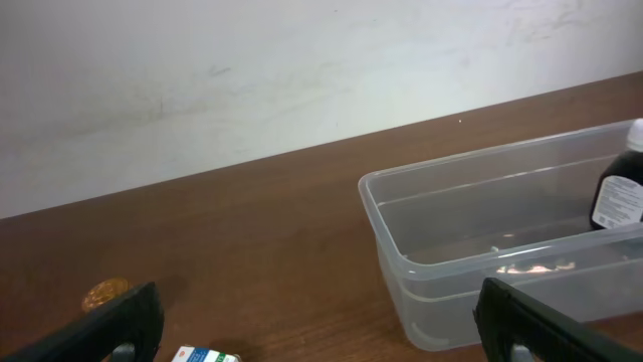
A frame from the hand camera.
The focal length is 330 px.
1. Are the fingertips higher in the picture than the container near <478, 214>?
No.
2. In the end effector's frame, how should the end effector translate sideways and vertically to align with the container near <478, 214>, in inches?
The sideways and vertical offset from the gripper's axis to the container near <478, 214> is 6.3 in right and 4.1 in down.
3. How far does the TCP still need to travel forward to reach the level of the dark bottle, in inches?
7.0 in in the pointing direction.
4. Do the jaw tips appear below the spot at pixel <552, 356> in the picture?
No.
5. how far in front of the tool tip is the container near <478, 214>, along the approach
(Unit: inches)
Looks like 8.4 in.
